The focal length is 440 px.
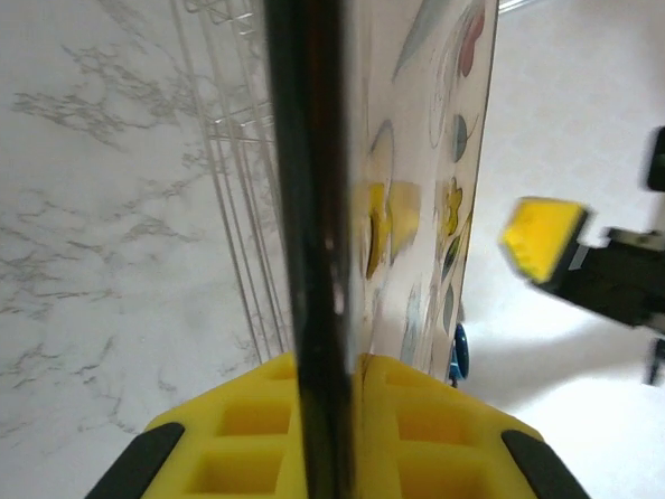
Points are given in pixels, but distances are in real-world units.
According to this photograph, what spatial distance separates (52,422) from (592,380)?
752 millimetres

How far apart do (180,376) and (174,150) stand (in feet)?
0.537

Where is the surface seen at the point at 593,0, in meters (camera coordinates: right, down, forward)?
(0.372, -0.355, 0.606)

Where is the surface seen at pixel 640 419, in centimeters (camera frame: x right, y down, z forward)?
(48.9, 26.9, 68.3)

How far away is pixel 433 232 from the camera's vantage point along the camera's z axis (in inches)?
6.55

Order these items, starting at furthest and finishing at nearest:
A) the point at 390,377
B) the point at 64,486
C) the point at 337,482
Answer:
the point at 64,486 → the point at 390,377 → the point at 337,482

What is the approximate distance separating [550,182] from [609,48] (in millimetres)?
202

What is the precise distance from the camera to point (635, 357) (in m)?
0.670

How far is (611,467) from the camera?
715 mm

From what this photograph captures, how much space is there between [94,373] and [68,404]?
0.020 m

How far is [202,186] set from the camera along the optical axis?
1.144ft

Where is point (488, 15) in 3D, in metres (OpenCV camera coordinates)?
(0.068, -0.102, 0.186)

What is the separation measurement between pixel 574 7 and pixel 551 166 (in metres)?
0.228

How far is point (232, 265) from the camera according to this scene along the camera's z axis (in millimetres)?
367

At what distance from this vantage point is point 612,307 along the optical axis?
27.4cm

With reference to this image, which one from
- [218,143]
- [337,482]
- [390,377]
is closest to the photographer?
[337,482]

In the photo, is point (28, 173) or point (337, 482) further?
point (28, 173)

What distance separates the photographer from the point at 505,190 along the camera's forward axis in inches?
27.77

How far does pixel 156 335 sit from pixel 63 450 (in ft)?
0.265

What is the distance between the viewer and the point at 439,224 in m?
0.174

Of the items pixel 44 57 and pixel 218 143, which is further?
pixel 218 143

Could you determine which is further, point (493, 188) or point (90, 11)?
point (493, 188)

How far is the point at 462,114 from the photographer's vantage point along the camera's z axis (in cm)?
17.9
